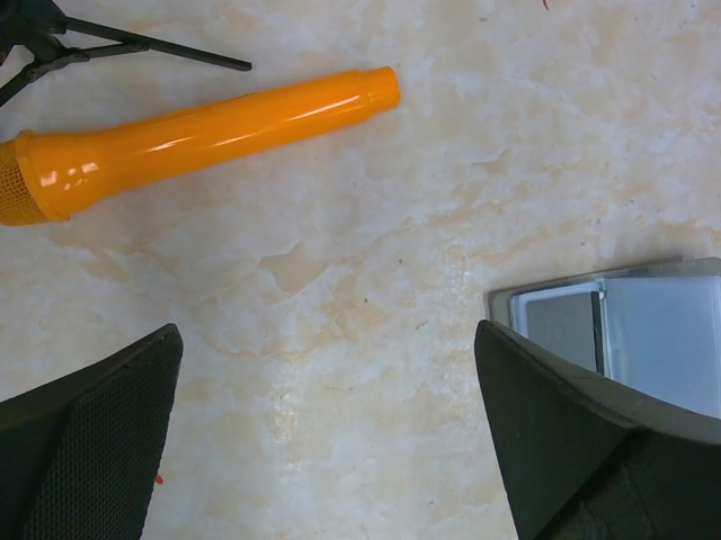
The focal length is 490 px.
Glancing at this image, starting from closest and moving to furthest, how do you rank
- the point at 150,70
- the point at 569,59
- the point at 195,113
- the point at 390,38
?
the point at 195,113 < the point at 150,70 < the point at 390,38 < the point at 569,59

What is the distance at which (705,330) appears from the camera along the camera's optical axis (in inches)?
11.80

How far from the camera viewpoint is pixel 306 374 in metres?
0.31

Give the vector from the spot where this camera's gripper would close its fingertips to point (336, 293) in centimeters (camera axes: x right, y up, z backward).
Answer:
(-0.7, 0.5, -16.2)

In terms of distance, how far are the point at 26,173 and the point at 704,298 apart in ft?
1.25

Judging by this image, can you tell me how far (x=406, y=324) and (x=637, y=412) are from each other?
241 mm

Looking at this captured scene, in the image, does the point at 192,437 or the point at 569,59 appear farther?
the point at 569,59

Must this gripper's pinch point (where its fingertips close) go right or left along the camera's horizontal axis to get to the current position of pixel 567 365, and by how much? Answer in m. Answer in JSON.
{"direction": "right", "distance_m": 0.054}

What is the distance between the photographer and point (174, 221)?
288mm

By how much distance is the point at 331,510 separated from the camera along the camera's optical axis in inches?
12.63

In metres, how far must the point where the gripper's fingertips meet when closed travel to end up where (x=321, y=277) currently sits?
0.16

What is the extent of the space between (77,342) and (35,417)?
0.786ft

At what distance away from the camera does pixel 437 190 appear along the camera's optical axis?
319 millimetres

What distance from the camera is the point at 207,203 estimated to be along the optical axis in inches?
11.47

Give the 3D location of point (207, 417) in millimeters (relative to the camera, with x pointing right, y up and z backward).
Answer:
(-96, -93, -300)

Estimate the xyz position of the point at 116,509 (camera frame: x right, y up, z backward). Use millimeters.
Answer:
(-51, -50, -98)

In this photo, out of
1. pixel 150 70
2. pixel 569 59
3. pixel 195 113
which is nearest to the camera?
pixel 195 113

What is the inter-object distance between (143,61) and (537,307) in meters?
0.29

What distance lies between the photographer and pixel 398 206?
1.033 ft

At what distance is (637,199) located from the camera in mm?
348

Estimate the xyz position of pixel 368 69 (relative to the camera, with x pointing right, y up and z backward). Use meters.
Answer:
(0.005, 0.126, -0.305)

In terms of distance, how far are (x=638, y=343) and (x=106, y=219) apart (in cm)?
34.8

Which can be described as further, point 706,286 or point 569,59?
point 569,59

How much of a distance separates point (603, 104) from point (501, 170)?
86mm

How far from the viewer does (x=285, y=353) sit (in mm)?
307

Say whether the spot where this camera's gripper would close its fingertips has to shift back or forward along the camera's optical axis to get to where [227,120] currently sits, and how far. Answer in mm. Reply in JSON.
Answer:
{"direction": "forward", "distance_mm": 112}

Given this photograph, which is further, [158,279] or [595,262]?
[595,262]
